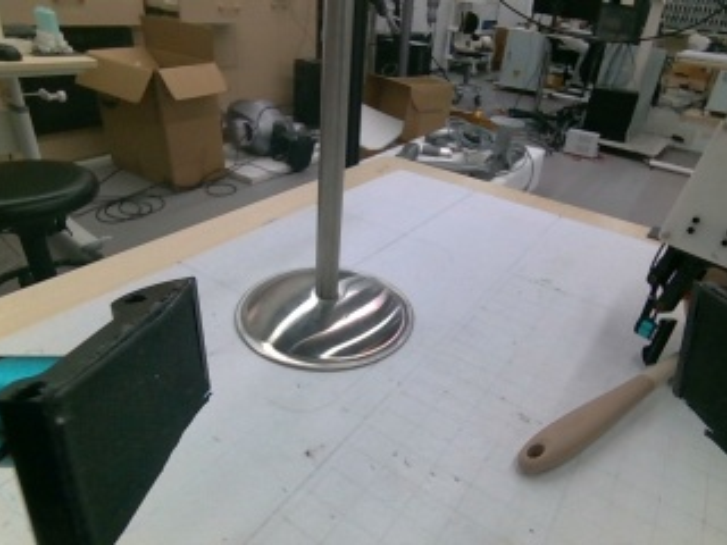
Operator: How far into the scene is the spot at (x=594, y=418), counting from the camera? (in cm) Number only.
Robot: 31.6
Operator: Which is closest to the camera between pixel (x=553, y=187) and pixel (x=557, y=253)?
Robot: pixel (x=557, y=253)
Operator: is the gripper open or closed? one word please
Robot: open
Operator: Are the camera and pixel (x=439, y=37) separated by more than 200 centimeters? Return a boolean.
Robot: true
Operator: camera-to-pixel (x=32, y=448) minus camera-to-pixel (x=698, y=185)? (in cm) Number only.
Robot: -23.0
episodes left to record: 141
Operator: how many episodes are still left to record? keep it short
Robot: 141 episodes
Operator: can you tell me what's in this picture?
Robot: a robot gripper's view of a white tabletop with a metal pole on a shiny round base and a utensil with a tan handle, with a cluttered lab behind.
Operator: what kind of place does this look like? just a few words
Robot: a cluttered lab or workshop
